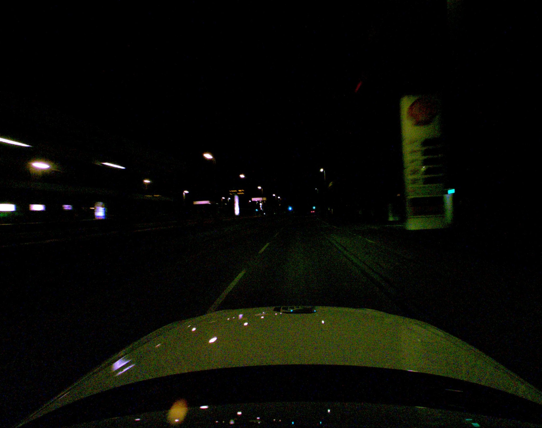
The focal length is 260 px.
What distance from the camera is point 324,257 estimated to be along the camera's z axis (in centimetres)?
819

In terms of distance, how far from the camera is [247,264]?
765 centimetres

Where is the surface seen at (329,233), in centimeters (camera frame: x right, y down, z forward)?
(351, 114, 1528)

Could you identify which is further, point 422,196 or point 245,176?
point 245,176

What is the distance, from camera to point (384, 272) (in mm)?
5400

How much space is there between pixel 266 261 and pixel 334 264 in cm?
208

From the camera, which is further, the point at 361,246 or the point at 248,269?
the point at 361,246

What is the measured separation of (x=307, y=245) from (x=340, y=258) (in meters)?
3.46

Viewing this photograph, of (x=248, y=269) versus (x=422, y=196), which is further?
(x=422, y=196)

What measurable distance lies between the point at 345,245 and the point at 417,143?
18.1ft

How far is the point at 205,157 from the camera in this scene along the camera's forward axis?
16.3 meters

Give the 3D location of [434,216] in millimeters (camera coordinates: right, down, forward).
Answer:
(7049, 101, 10651)

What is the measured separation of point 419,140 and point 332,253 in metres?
6.43

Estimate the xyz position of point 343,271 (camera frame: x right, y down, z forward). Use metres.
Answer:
(1.78, 1.39, 6.24)

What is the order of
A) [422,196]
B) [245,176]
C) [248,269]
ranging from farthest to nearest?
[245,176] > [422,196] > [248,269]

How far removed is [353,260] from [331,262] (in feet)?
2.00

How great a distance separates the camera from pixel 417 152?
1068 centimetres

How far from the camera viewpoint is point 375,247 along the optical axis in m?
8.58

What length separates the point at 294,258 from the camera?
8.20 m

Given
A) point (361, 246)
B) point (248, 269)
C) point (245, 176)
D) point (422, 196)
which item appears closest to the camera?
point (248, 269)

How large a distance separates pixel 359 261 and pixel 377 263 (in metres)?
0.54

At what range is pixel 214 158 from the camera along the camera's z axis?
1646 centimetres

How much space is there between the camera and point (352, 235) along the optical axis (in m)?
12.7
